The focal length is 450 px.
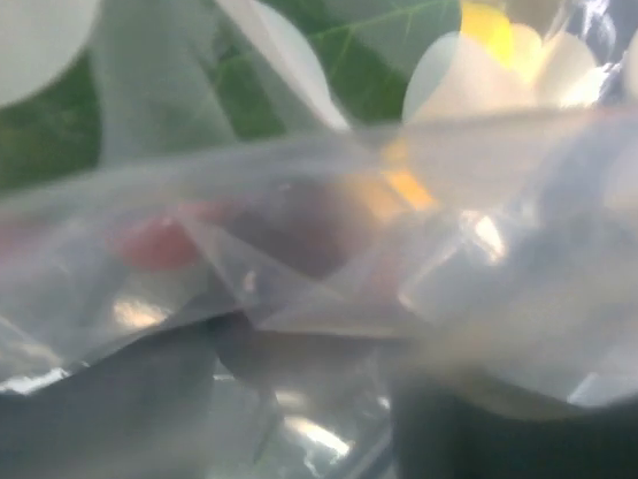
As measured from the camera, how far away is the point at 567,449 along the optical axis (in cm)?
4.0

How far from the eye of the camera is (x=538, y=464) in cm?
4.5

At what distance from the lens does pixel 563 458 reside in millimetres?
41

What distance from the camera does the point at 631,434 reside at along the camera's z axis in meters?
0.033

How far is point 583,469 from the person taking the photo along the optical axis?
0.038m

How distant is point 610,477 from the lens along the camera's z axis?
0.114ft

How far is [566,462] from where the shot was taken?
0.132ft

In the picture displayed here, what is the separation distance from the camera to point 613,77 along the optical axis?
0.897 feet

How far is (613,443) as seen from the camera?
35mm
